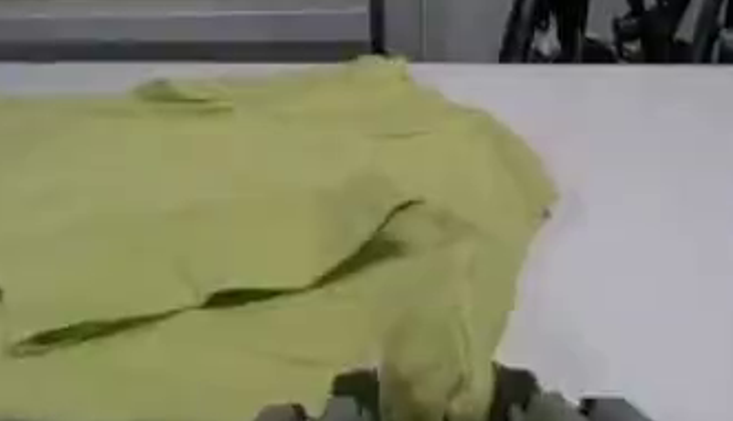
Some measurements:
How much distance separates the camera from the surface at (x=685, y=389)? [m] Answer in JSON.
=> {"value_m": 0.224}
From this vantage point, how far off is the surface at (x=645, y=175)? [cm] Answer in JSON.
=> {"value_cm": 36.4}
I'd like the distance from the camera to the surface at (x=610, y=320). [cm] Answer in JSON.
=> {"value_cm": 25.9}
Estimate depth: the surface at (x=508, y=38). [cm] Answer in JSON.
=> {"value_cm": 126.8}
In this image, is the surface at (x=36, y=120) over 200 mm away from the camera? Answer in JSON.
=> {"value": true}
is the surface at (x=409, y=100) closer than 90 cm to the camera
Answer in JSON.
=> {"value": true}
